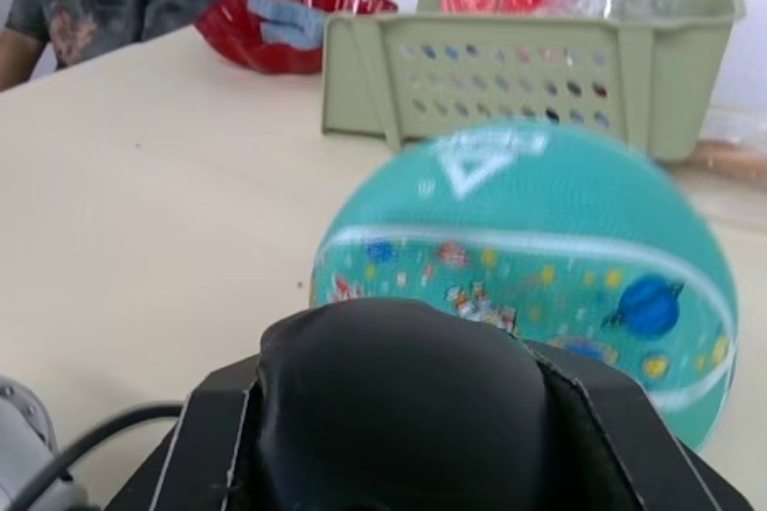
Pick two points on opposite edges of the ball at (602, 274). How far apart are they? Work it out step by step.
True size ≈ 14.9 cm
Edges: (364, 185), (736, 324)
Size in the image = √((736 - 364)² + (324 - 185)²) = 397 px
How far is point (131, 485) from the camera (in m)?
0.064
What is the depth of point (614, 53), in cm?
45.0
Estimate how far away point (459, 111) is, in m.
0.520
